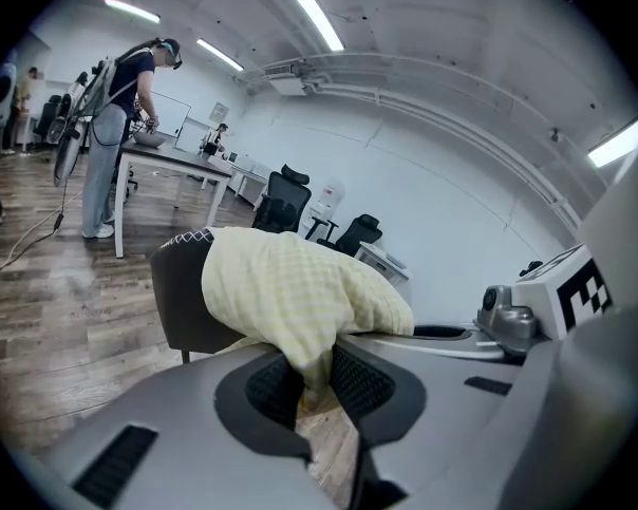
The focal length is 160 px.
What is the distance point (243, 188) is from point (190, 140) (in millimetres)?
2191

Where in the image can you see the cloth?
[293,297]

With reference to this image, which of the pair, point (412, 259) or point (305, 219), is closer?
point (412, 259)

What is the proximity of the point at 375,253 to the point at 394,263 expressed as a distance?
0.706ft

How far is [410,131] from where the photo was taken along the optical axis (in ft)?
6.434

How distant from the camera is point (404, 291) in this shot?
2.118m

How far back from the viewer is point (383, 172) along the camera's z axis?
218.3cm

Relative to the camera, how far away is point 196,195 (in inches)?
91.83

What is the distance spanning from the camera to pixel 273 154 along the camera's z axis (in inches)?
123.10

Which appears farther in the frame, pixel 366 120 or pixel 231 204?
pixel 231 204

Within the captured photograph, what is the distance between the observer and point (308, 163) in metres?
2.735

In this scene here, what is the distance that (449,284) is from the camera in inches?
72.17

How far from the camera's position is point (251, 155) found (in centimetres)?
342.5

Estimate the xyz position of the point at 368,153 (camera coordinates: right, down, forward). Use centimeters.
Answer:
(79.1, -163.0, 227.2)

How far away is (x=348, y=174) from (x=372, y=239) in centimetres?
115.2

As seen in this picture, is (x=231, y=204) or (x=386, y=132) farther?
(x=231, y=204)

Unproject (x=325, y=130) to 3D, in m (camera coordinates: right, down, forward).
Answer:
(0.140, -2.349, 2.575)

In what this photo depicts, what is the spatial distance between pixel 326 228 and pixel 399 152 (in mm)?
1648
